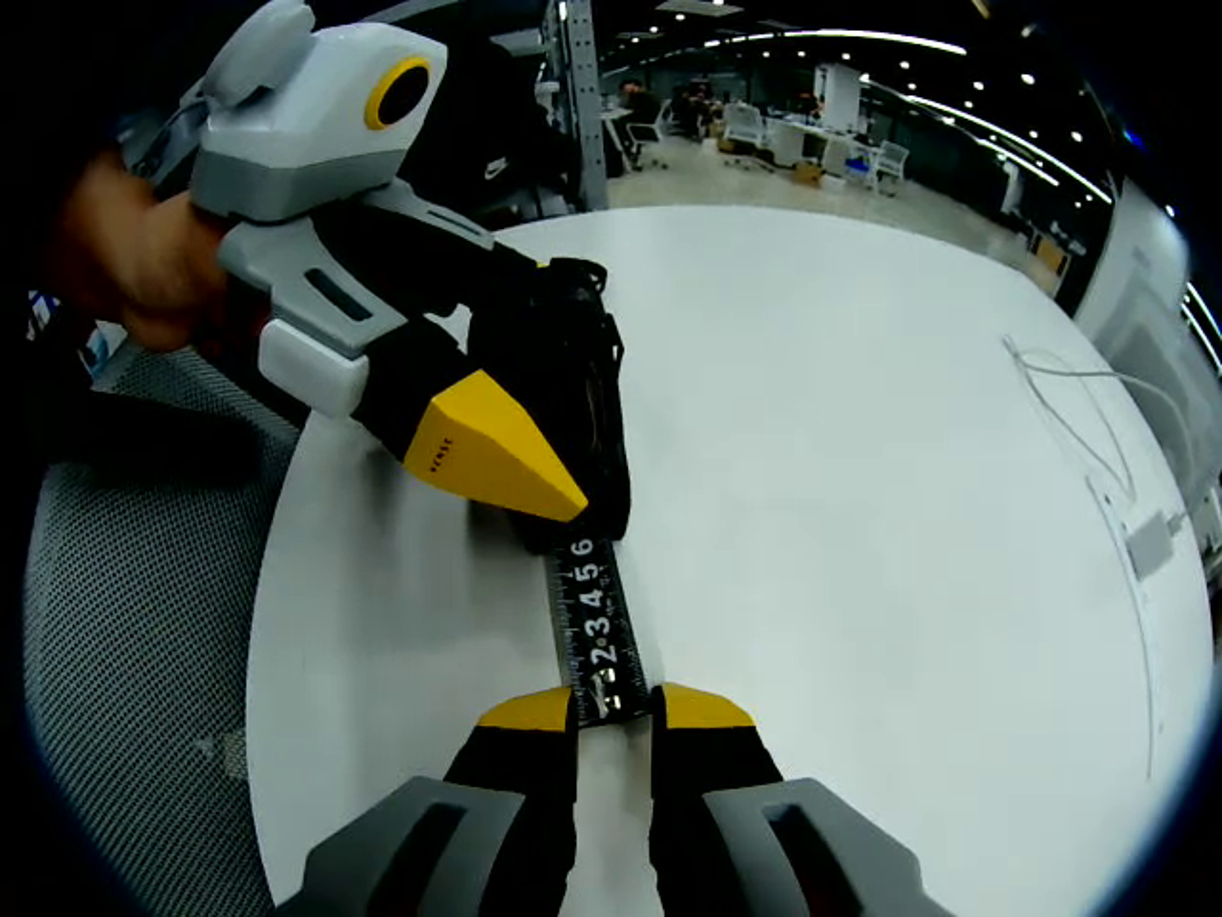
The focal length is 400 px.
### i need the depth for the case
It's roughly 132 millimeters from the lens.

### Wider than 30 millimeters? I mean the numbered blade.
No.

